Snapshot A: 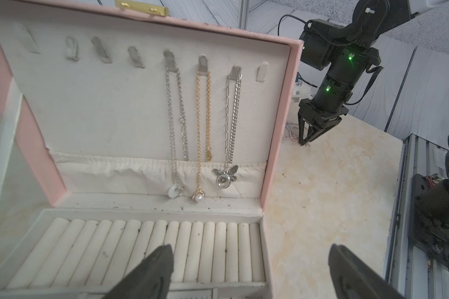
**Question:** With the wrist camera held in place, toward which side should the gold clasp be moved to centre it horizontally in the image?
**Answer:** Right

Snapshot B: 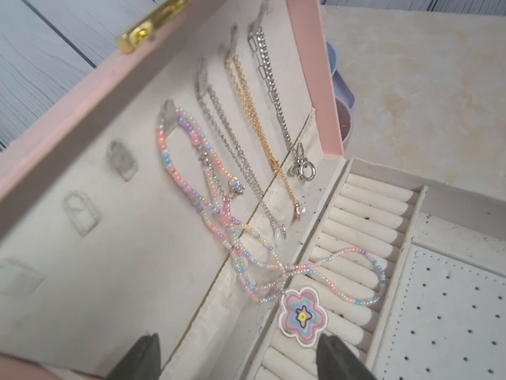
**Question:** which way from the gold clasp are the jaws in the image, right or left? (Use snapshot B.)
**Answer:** Right

